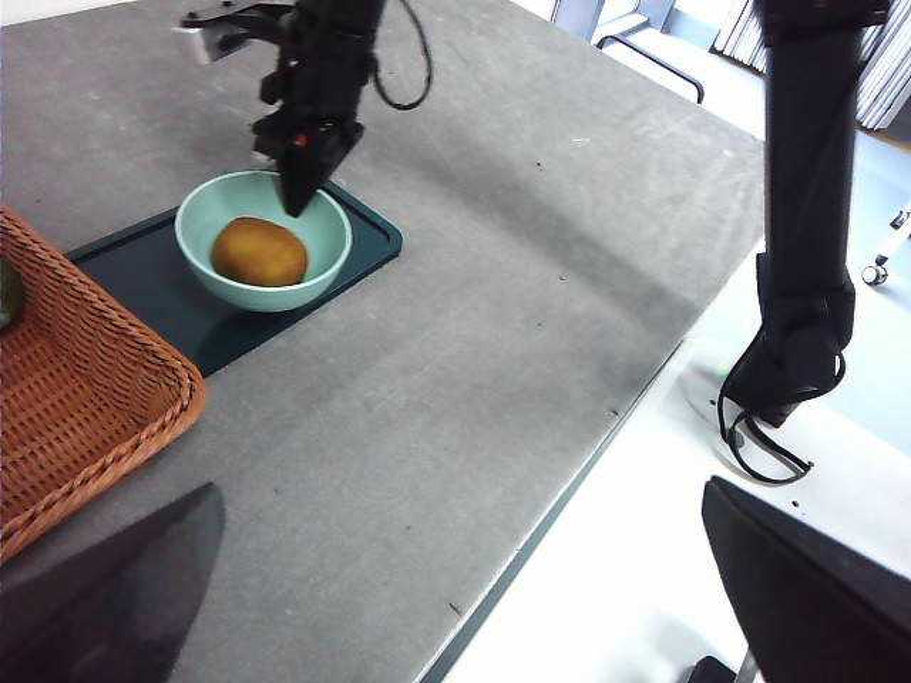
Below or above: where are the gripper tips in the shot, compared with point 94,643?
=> above
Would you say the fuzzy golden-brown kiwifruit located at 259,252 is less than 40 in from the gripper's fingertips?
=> yep
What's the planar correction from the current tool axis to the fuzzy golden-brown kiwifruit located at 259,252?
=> 6.4 in left, then 1.6 in down
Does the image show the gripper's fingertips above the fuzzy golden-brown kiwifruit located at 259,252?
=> nope
